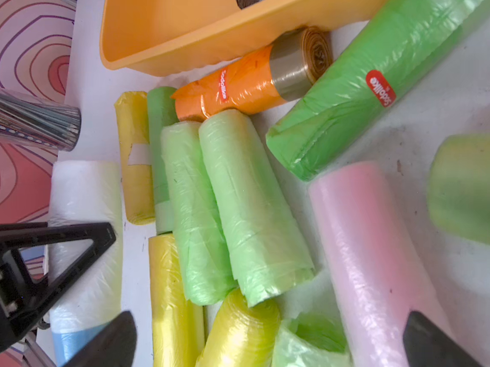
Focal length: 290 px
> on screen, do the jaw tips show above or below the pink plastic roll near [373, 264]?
Below.
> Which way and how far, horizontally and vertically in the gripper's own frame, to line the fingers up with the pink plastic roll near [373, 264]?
Right 5.3 centimeters, down 2.1 centimeters.
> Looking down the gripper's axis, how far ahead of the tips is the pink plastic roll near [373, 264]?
4.8 centimeters.
